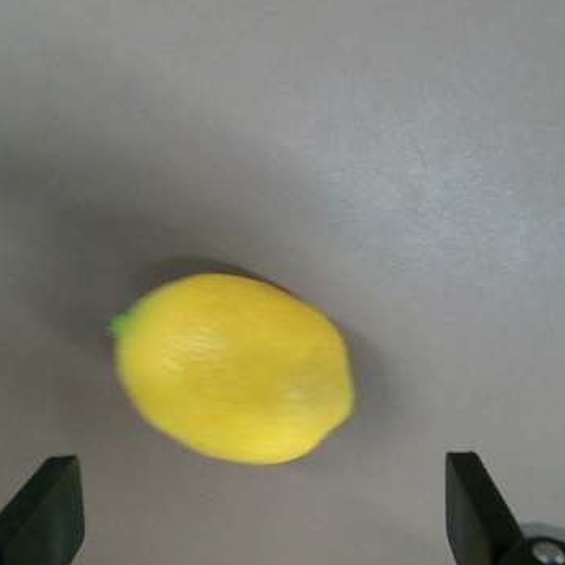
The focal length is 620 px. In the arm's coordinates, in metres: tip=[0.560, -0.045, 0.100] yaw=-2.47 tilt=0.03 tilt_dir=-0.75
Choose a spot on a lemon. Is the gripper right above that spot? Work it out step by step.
Lemon: at (232, 367)
Going straight down, the gripper lands at: (273, 407)
Error right in the image ~ -0.013 m
Error up in the image ~ 0.014 m
Image right, in the arm's axes = (cos(yaw), sin(yaw)) = (cos(-2.47), sin(-2.47)) = (-0.783, -0.622)
Image up, in the arm's axes = (-sin(yaw), cos(yaw)) = (0.622, -0.783)
Move = error right * image right + error up * image up = -0.013 * (-0.783, -0.622) + 0.014 * (0.622, -0.783) = (0.019, -0.003) m
Goal = tip + move = (0.560, -0.045) + (0.019, -0.003) = (0.579, -0.048) m
Distance to move = sqrt(0.019**2 + (-0.003)**2) = 0.019 m
Lined up (within 0.02 m)? 0.019 < 0.02, so yes
